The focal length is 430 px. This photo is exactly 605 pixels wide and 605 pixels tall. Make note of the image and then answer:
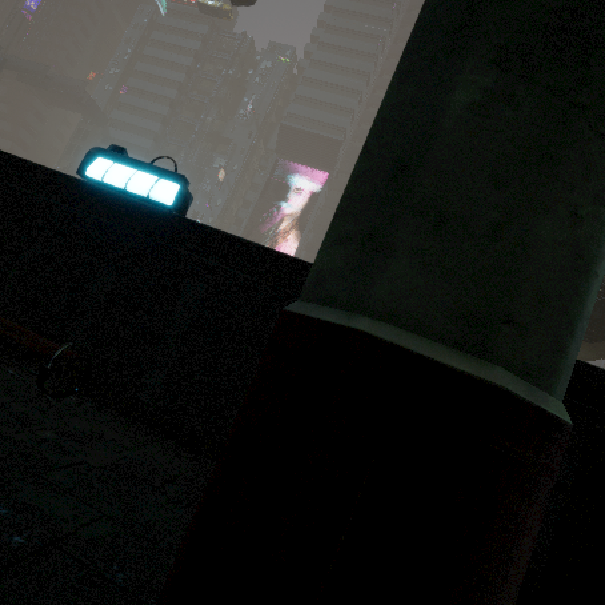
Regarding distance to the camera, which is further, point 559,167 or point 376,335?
point 559,167

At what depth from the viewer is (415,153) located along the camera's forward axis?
1269mm

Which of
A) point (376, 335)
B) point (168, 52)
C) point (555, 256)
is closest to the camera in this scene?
point (376, 335)

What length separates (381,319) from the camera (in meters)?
1.14

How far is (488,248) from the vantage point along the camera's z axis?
116 centimetres

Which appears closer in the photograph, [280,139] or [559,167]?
[559,167]

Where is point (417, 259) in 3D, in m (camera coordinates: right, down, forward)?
(0.30, -0.12, 1.17)

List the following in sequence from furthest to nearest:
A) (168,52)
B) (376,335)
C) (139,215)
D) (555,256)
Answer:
(168,52) → (139,215) → (555,256) → (376,335)

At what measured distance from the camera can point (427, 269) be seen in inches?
45.7

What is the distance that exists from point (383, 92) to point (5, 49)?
193 ft

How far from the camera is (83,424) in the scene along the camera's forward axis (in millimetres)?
3025

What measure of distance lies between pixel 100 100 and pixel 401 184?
80879 millimetres

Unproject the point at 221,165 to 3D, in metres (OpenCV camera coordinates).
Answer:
(-12.04, -20.07, 61.51)

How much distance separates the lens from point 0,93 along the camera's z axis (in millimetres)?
69274

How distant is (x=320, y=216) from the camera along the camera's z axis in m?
63.5

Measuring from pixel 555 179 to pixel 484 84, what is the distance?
1.09 ft

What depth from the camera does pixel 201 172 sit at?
64.8 meters

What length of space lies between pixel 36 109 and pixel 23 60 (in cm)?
2478

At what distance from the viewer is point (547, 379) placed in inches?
46.7

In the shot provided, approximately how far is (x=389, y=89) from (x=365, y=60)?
69.5 metres

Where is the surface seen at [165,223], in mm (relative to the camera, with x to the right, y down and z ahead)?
(-1415, -819, 4242)

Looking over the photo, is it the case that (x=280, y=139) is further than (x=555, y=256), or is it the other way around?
(x=280, y=139)

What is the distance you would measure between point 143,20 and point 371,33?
38430 millimetres
